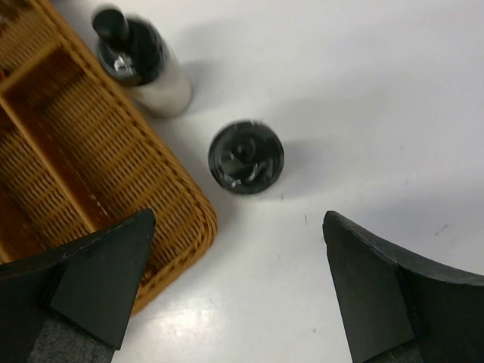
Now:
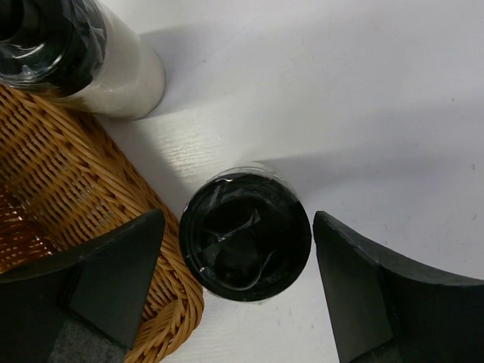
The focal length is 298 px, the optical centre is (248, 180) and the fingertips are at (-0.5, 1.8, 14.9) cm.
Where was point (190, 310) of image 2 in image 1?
[209, 230]
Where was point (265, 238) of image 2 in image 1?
[258, 154]
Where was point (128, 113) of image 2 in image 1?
[166, 111]
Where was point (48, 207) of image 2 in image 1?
[108, 175]
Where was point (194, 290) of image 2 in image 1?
[212, 216]
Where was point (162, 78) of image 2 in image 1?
[189, 92]
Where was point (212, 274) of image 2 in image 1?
[228, 178]
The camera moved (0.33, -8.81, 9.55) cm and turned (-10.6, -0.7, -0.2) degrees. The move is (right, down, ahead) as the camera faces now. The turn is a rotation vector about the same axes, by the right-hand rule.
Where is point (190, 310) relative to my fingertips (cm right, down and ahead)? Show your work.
In image 1: (209, 230)
Lens distortion: small
With the camera's turn undone = (209, 230) rotated by (10.6, 0.7, 0.2) degrees = (213, 174)
Disparity in y = 174 - 310 = -136 px
Pixels from centre = 174 - 180 = -6 px
Depth = (focal length · move down - pixels from centre · move ahead) / disparity = (298 · (-8.81) - (-6) · 9.55) / (-136) = (-2625.38 - (-57.3)) / (-136) = -2568.08 / (-136) = 18.9 cm
Right of the camera = (x - centre x) · depth / focal length = (190 - 248) · 18.9 / 298 = -3.7 cm
Down from the camera = (y - centre y) · depth / focal length = (310 - 180) · 18.9 / 298 = 8.2 cm
Offset = (right, down, depth) - fingertips = (-3.7, 8.2, 18.9) - (-0.5, 1.8, 14.9) = (-3.2, 6.4, 4.0) cm
Between the fingers? no
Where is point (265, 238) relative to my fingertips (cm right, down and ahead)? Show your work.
In image 1: (258, 154)
Lens distortion: small
With the camera's turn undone = (258, 154) rotated by (10.6, 0.7, 0.2) degrees = (262, 97)
Disparity in y = 97 - 238 = -141 px
Pixels from centre = 97 - 180 = -83 px
Depth = (focal length · move down - pixels from centre · move ahead) / disparity = (298 · (-8.81) - (-83) · 9.55) / (-141) = (-2625.38 - (-792.65)) / (-141) = -1832.73 / (-141) = 13.0 cm
Right of the camera = (x - centre x) · depth / focal length = (265 - 248) · 13.0 / 298 = 0.7 cm
Down from the camera = (y - centre y) · depth / focal length = (238 - 180) · 13.0 / 298 = 2.5 cm
Offset = (right, down, depth) - fingertips = (0.7, 2.5, 13.0) - (-0.5, 1.8, 14.9) = (1.2, 0.7, -1.9) cm
Between the fingers? maybe
